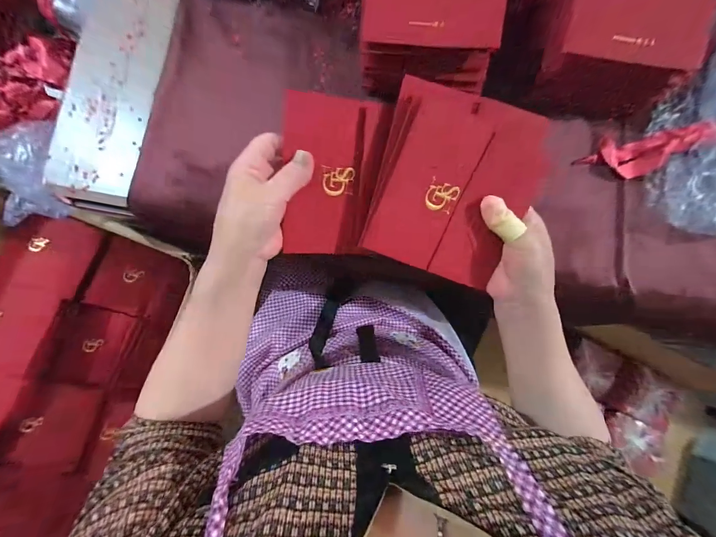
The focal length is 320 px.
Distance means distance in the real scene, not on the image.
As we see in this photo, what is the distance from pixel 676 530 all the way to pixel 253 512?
0.242 meters

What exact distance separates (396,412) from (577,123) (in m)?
0.437

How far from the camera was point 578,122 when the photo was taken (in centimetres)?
41.8

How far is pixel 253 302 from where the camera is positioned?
0.317 meters

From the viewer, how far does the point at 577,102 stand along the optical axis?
0.413m

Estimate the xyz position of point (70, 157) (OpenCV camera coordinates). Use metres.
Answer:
(-0.360, -0.139, 0.398)

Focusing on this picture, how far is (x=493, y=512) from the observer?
0.180m

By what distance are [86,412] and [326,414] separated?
0.628 meters

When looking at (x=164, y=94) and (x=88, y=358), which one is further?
(x=88, y=358)

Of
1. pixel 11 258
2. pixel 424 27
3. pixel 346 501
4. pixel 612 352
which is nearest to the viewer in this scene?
pixel 346 501

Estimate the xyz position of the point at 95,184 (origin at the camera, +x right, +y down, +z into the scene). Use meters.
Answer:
(-0.327, -0.105, 0.396)

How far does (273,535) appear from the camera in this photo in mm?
171

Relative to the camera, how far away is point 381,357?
16.91 inches

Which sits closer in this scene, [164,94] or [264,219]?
[264,219]

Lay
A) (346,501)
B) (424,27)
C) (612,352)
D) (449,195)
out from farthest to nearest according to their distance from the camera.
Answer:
(612,352)
(424,27)
(449,195)
(346,501)

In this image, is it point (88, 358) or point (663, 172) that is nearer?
point (663, 172)

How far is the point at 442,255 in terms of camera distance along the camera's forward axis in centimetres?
31.0

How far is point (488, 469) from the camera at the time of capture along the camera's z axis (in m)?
0.205

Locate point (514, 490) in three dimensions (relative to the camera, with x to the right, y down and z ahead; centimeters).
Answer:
(9.6, 13.7, 19.4)

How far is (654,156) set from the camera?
401 mm

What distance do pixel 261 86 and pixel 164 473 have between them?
1.537ft

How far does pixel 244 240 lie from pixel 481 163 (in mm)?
219

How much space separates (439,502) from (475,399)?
105mm
